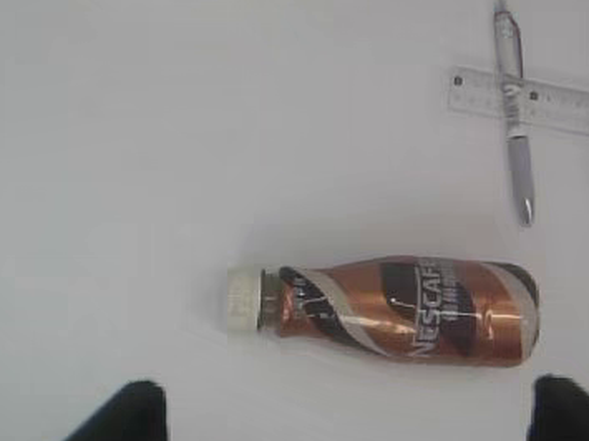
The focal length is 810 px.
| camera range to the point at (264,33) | 489 millimeters |
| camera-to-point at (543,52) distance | 516 millimeters |
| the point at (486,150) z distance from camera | 495 millimeters |
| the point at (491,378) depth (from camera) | 464 millimeters |
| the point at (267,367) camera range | 446 millimeters |
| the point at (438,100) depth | 497 millimeters |
